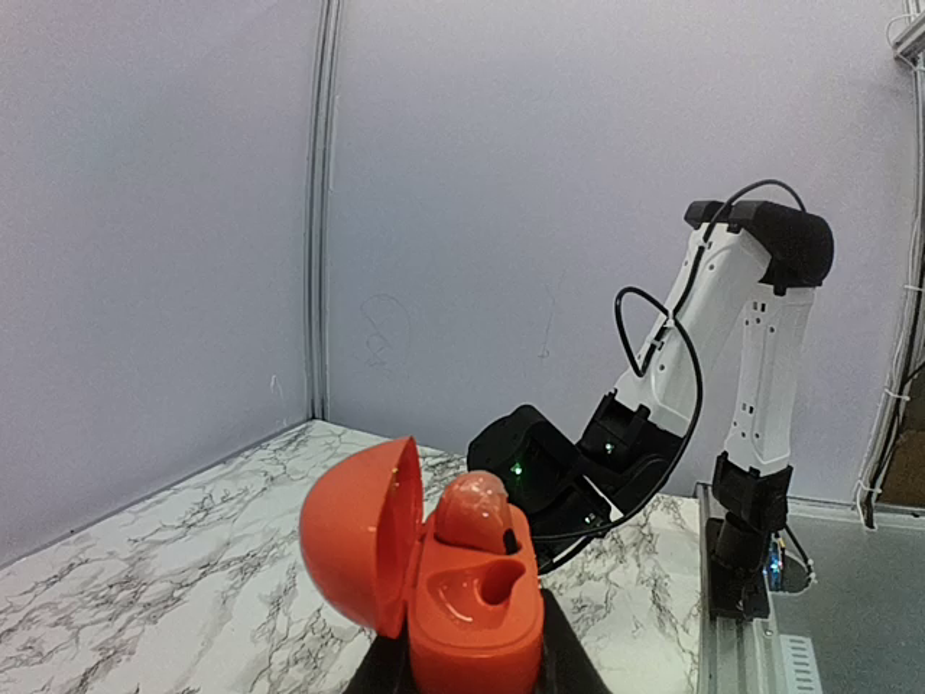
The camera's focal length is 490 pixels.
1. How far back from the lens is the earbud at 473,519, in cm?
8.2
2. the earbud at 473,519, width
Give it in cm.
1.3
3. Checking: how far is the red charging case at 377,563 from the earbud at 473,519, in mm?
23
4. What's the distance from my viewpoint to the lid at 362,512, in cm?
6.9
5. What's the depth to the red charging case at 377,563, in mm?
64
